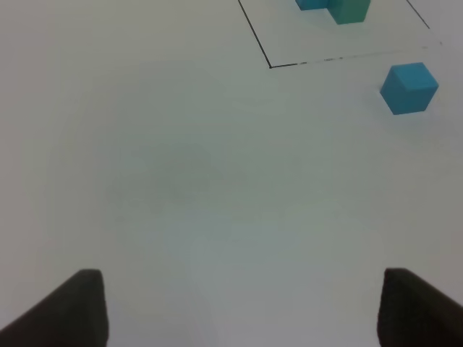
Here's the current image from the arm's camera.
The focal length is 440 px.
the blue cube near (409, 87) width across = 6.3 cm
